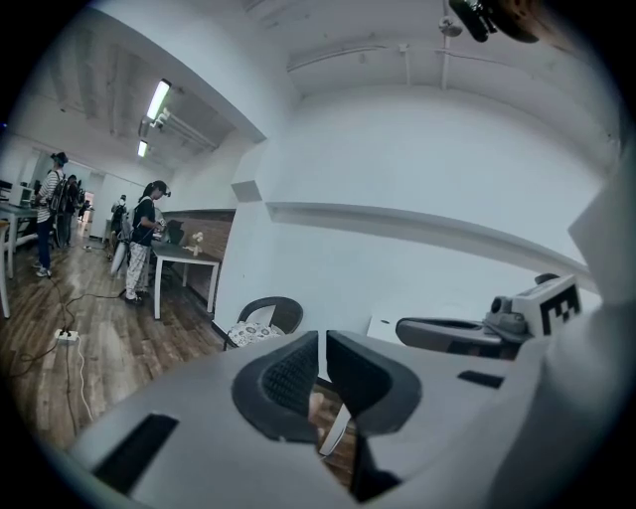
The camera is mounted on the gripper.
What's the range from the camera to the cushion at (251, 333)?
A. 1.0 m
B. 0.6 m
A
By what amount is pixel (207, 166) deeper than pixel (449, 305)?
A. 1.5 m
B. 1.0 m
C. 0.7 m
A
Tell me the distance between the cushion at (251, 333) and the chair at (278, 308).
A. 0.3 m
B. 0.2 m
A
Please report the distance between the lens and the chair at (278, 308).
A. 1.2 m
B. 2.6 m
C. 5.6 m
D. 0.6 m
A
